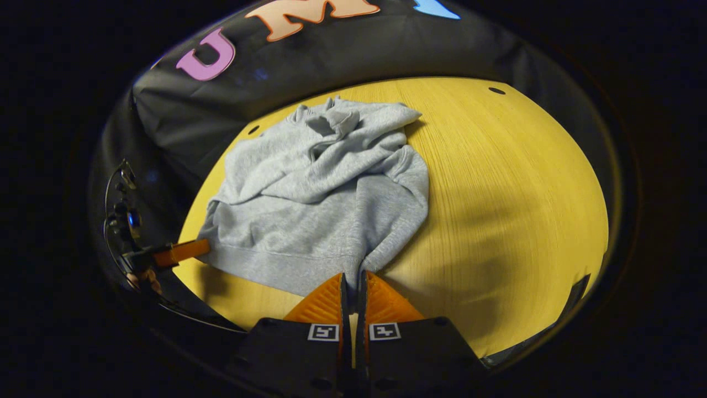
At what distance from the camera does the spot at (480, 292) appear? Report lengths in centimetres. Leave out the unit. 12.3
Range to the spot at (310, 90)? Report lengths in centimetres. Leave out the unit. 47.8
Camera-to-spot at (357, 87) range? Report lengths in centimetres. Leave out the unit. 46.4
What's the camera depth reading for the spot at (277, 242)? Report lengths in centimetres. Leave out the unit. 20.5
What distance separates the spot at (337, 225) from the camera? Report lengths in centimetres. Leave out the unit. 20.6
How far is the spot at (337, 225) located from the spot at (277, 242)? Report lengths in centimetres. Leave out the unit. 8.1
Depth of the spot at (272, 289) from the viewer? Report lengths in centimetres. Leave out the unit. 18.4
